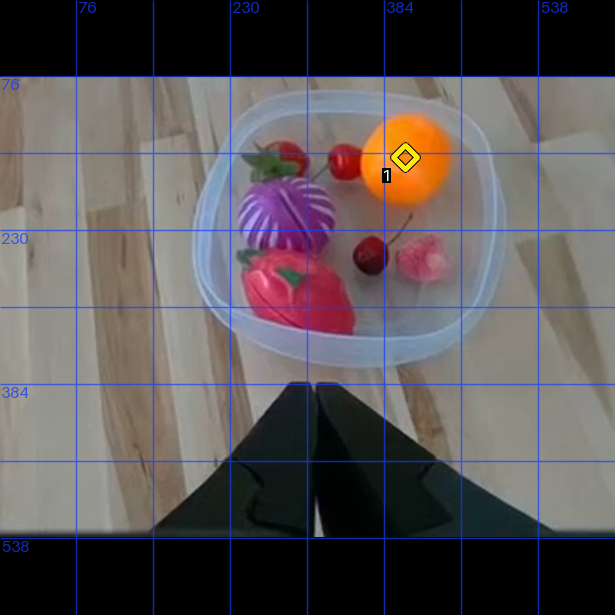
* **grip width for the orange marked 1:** 5 cm.
